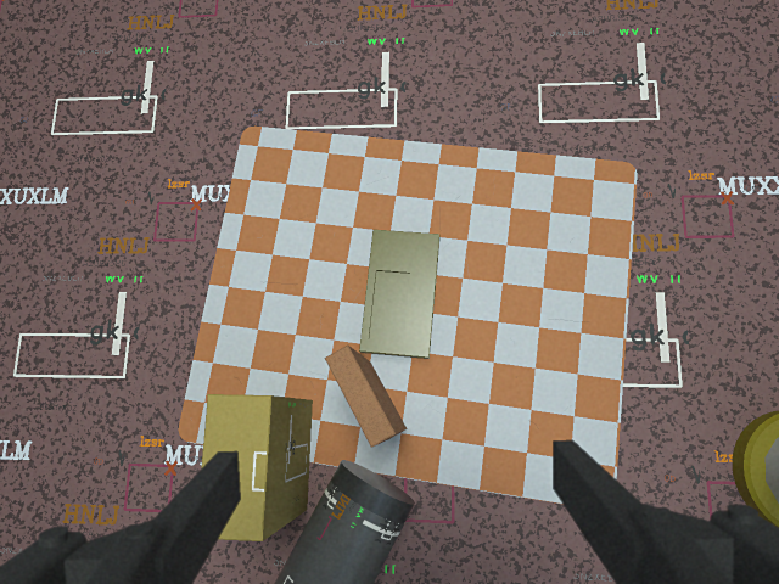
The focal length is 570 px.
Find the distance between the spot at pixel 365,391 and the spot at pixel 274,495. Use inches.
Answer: About 3.6 inches.
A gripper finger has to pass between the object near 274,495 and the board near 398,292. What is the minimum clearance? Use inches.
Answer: About 2.2 inches.
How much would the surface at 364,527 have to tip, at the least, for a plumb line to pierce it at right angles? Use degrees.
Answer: About 15°.
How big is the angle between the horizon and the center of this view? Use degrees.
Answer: About 77°.
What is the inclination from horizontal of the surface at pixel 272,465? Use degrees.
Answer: About 89°.
